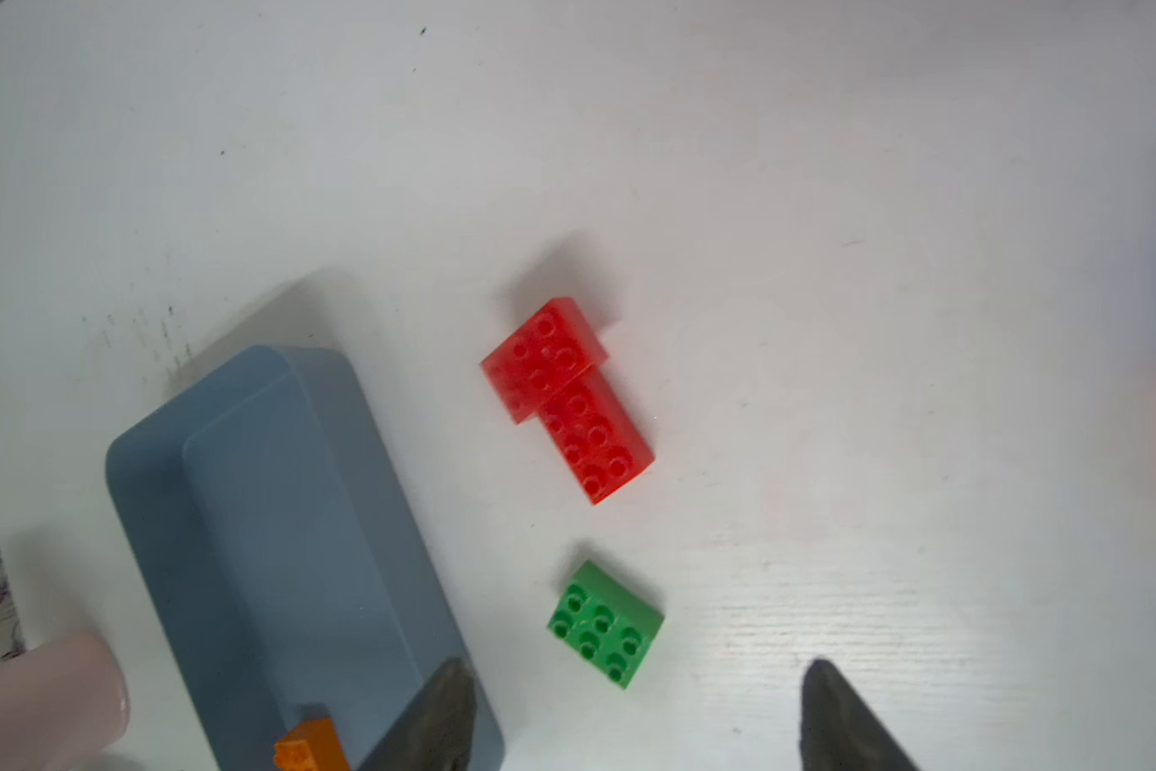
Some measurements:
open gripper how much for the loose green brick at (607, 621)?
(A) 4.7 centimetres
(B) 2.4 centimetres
(A) 4.7 centimetres
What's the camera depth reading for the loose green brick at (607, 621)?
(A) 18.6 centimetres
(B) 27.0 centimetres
(B) 27.0 centimetres
